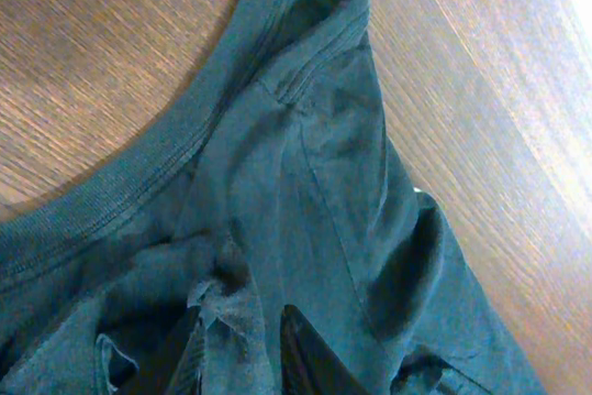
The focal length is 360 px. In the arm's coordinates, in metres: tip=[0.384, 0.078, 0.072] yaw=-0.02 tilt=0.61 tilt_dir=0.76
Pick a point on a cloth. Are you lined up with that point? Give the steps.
Cloth: at (229, 318)
Where the gripper would land, going straight down: (168, 264)
Offset right in the image ≈ 0.031 m
Offset up in the image ≈ -0.030 m
Image right, in the arm's axes = (cos(yaw), sin(yaw)) = (cos(-0.02), sin(-0.02)) = (1.000, -0.020)
Image up, in the arm's axes = (-sin(yaw), cos(yaw)) = (0.020, 1.000)
Move = offset right × image right + offset up × image up = 0.031 × (1.000, -0.020) + (-0.030) × (0.020, 1.000) = (0.030, -0.031) m
New position = tip + move = (0.384, 0.078) + (0.030, -0.031) = (0.414, 0.047) m
Length of the move = √(0.030² + (-0.031)²) = 0.043 m
Lined up (within 0.02 m)? 0.043 ≥ 0.02, so no
